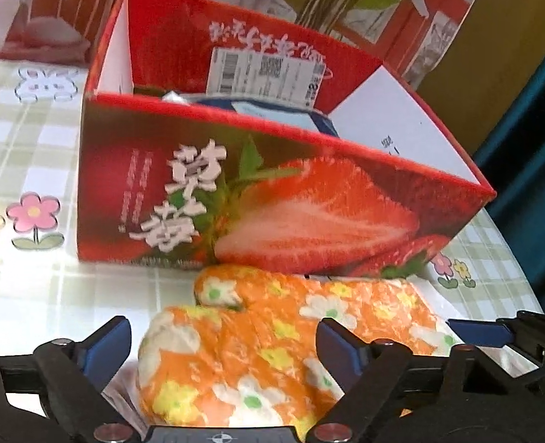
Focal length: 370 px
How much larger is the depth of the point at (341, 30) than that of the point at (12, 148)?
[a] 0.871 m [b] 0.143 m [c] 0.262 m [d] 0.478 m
c
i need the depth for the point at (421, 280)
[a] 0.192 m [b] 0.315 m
b
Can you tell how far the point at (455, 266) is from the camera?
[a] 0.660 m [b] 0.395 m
b
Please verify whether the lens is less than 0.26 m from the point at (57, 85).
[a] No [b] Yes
a
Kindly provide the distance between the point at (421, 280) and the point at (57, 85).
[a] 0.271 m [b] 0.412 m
b
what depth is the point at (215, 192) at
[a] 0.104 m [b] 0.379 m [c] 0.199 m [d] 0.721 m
c
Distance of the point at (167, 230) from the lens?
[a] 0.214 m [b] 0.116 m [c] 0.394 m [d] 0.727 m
a
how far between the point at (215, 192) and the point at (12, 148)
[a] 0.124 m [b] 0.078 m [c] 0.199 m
c
